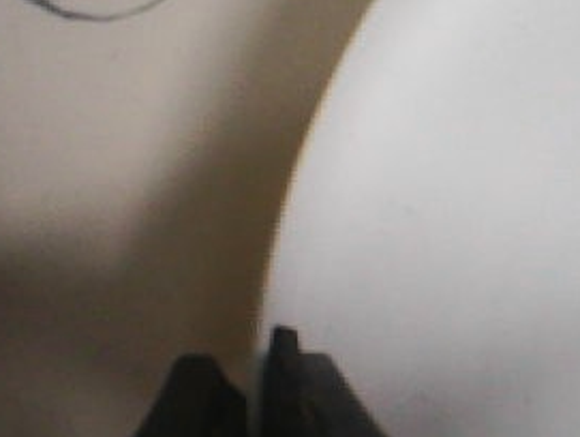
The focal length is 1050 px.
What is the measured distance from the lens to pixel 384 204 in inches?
5.83

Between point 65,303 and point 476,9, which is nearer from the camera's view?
point 65,303

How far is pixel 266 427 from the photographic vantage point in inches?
4.81

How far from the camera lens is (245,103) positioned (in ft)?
0.460

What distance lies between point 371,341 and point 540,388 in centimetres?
2.9

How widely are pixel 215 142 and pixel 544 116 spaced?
5.1 cm

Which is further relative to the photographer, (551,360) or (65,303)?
(551,360)

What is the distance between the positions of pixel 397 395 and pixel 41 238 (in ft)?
0.178

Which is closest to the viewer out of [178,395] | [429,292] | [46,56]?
[178,395]

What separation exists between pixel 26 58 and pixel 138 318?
3.6cm

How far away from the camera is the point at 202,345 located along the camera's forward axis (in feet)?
0.455

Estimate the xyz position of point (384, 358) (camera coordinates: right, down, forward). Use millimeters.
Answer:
(13, 20, 148)

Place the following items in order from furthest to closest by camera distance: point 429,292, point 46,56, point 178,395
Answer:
point 429,292
point 46,56
point 178,395

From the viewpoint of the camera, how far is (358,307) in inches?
5.76

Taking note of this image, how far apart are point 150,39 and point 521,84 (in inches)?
2.20

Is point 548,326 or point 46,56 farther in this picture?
point 548,326

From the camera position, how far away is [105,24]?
13.3cm

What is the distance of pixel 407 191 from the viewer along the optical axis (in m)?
0.149

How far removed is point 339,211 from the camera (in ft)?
0.478

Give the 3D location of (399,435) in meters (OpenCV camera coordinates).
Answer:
(0.015, 0.030, 0.149)

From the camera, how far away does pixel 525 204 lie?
157 millimetres

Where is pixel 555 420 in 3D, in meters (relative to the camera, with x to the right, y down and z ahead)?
(0.039, 0.030, 0.159)

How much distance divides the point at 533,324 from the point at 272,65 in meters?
0.055
